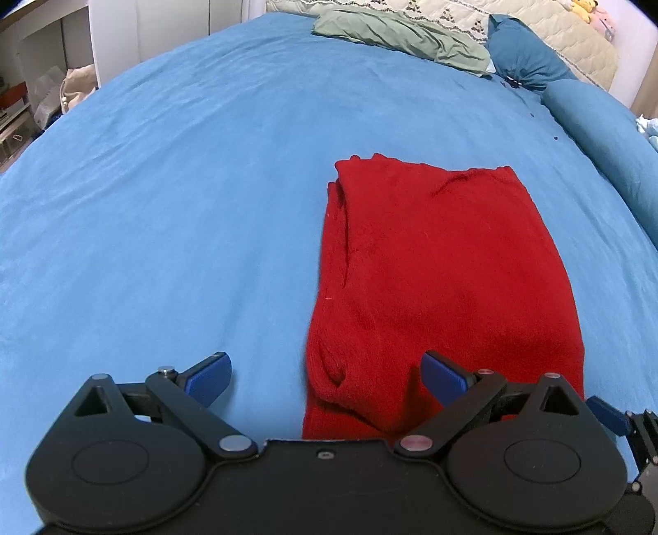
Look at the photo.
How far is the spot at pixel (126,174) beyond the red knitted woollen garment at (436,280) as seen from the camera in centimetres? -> 5.1 centimeters
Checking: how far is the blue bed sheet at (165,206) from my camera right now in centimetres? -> 23.5 centimeters
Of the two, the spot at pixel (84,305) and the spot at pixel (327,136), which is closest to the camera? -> The spot at pixel (84,305)
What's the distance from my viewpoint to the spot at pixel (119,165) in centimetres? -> 26.0 centimeters
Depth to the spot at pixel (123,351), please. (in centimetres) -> 16.1 centimeters
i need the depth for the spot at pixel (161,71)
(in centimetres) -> 42.5 centimeters
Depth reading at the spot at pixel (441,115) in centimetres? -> 45.4 centimeters
